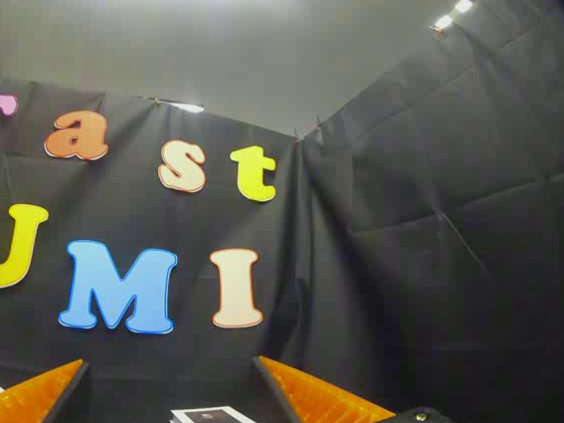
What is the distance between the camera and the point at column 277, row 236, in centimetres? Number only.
119.3
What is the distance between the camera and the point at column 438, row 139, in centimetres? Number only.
80.2
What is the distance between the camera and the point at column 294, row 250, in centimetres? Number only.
118.6
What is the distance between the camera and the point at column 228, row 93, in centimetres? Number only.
246.2
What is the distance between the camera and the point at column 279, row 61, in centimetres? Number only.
222.1
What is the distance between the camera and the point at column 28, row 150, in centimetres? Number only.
85.8
